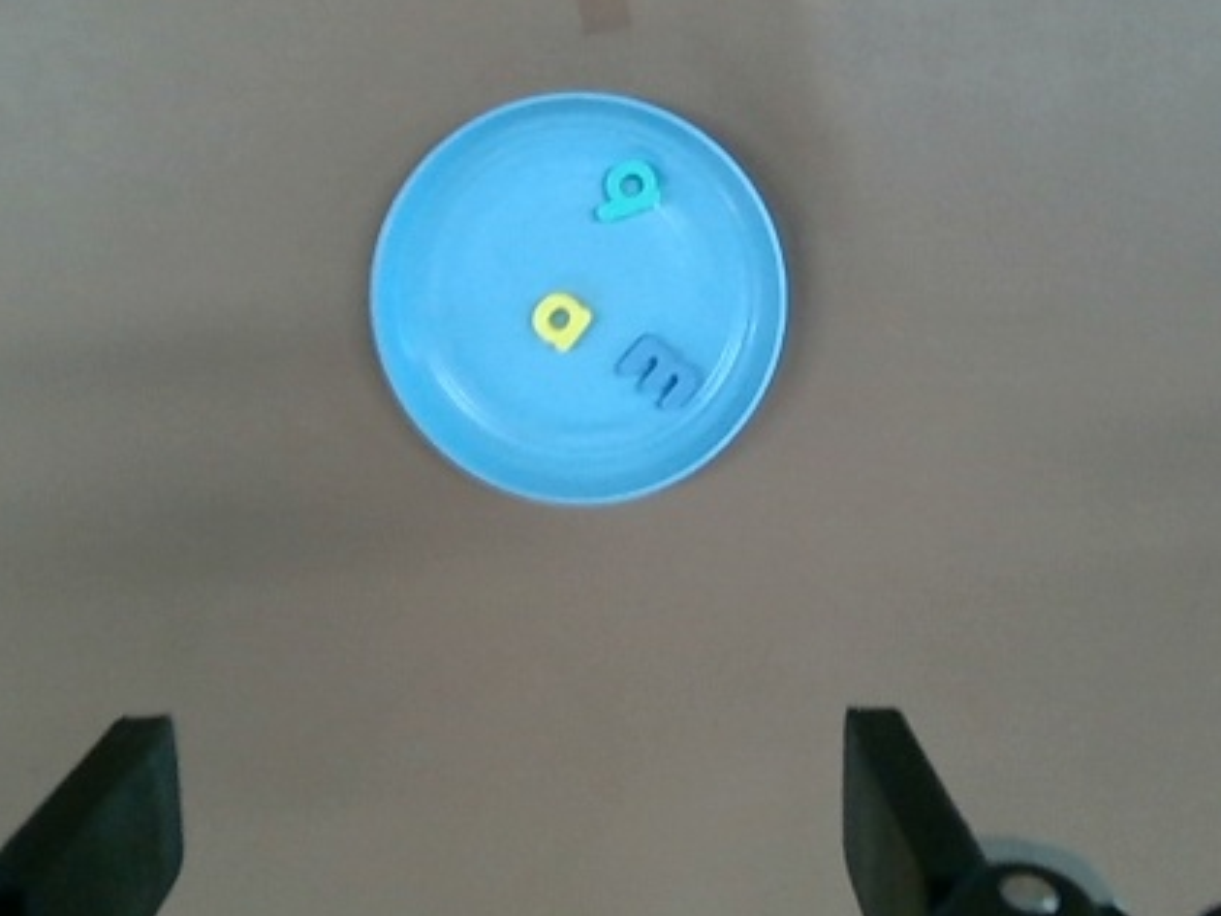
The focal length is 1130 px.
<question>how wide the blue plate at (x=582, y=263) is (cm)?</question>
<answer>19.7 cm</answer>
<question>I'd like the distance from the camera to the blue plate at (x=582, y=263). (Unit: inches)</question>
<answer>21.7 in</answer>
